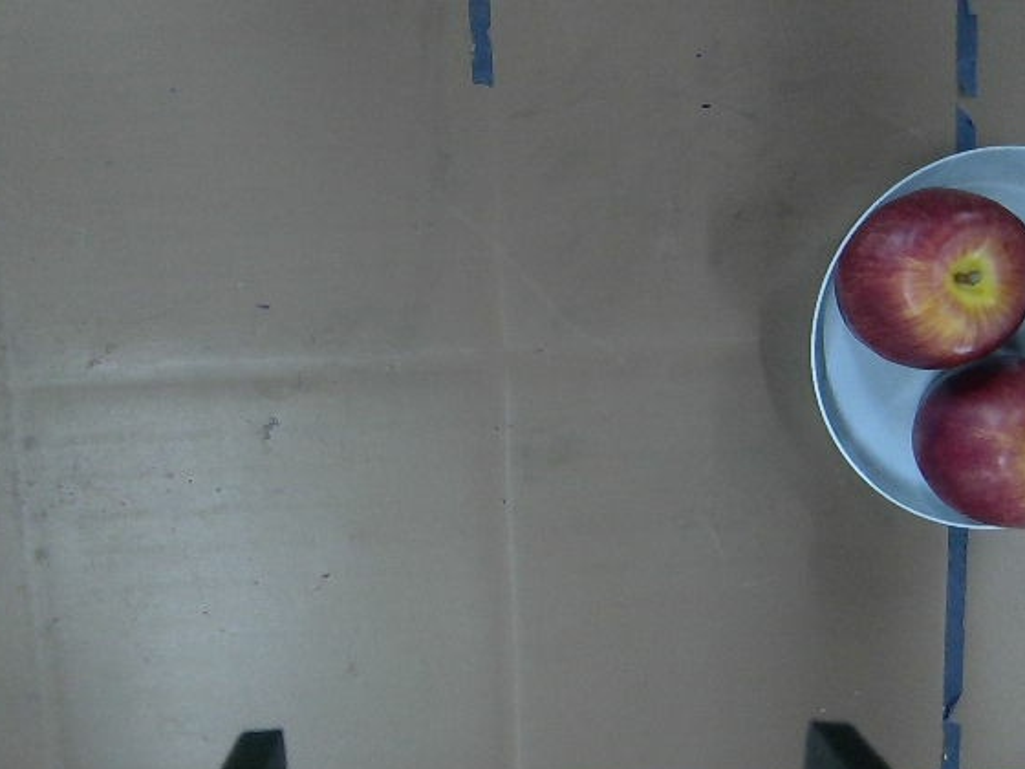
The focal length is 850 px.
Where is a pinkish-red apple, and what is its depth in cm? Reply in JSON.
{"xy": [939, 266], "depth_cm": 35.2}
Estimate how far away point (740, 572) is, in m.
0.442
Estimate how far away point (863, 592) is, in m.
0.443
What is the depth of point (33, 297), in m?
0.427
